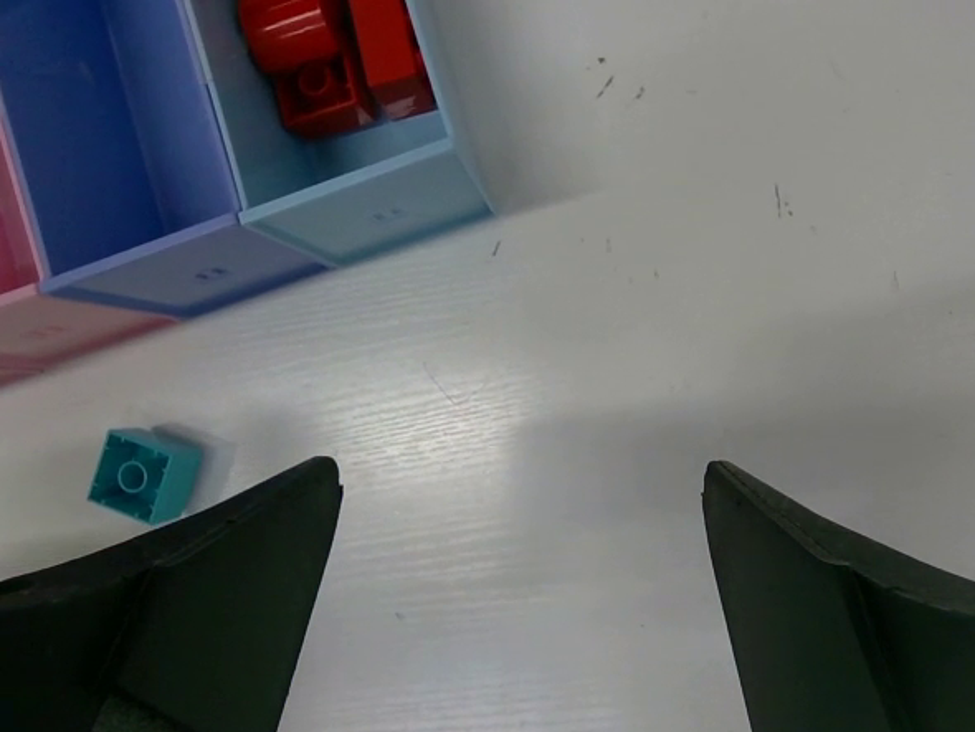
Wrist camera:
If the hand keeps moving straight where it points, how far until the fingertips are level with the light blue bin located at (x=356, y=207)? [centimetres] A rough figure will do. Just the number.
11
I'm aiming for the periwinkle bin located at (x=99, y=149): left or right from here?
left
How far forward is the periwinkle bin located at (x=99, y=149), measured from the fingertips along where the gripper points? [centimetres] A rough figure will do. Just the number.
16
